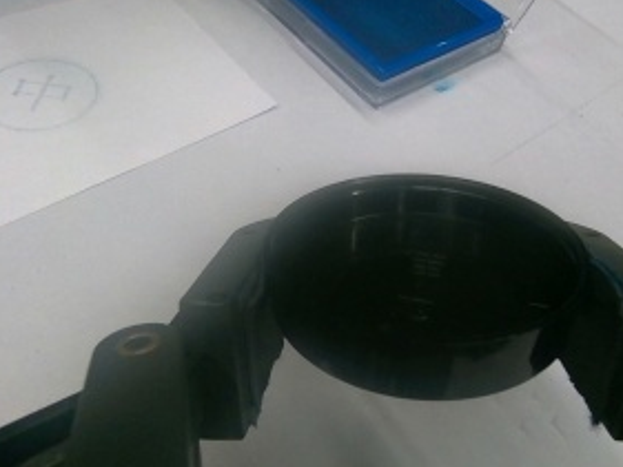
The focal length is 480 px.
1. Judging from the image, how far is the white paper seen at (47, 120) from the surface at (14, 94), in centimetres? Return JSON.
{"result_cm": 2}
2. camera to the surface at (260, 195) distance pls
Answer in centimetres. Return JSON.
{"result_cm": 18}
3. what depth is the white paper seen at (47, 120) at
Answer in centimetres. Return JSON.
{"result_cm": 19}
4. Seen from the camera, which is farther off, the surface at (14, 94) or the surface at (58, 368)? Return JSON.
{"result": "surface at (14, 94)"}
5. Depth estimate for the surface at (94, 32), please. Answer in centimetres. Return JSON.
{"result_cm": 22}
